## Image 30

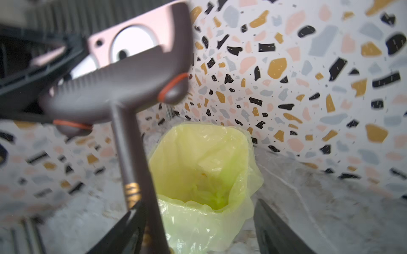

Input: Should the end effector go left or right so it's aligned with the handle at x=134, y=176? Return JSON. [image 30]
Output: {"answer": "left"}
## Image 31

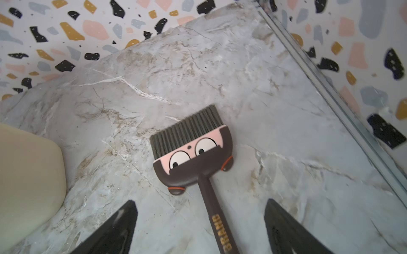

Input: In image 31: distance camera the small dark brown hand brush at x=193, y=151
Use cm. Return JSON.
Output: {"answer_cm": 25.3}
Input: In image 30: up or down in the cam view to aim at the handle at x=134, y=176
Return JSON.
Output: {"answer": "up"}
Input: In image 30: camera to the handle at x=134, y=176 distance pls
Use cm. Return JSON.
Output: {"answer_cm": 9.8}
